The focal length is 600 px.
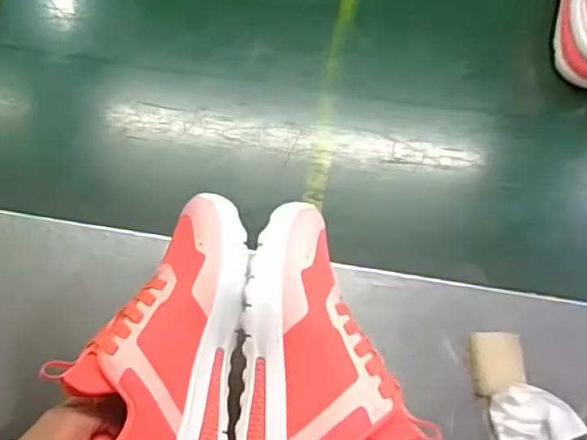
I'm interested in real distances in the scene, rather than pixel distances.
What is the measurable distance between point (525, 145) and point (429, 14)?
0.499 ft

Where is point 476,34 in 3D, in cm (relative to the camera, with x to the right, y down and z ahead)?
(15.8, -16.8, 65.2)

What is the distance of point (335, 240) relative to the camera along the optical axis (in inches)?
23.58

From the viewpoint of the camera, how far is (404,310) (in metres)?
0.56

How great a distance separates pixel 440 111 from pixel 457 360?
0.755 feet

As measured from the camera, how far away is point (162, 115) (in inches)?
23.03

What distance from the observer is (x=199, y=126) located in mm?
584

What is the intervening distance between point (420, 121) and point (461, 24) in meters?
0.10

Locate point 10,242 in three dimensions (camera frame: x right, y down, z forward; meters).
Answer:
(-0.255, 0.019, 0.503)

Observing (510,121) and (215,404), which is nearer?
(215,404)

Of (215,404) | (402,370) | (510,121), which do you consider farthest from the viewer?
(510,121)

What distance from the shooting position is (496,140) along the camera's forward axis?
63.8cm

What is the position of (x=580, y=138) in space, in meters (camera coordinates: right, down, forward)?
(0.247, -0.068, 0.648)

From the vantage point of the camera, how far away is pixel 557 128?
646 millimetres

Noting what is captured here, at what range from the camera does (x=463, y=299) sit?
1.860ft

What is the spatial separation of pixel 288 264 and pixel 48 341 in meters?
0.24

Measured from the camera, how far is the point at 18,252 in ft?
1.65

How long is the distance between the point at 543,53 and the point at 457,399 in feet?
1.08

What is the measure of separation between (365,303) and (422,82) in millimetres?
223

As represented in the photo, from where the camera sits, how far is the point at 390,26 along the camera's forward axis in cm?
64.1

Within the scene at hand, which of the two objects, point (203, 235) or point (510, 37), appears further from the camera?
point (510, 37)

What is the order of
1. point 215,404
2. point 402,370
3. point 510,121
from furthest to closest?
point 510,121 → point 402,370 → point 215,404
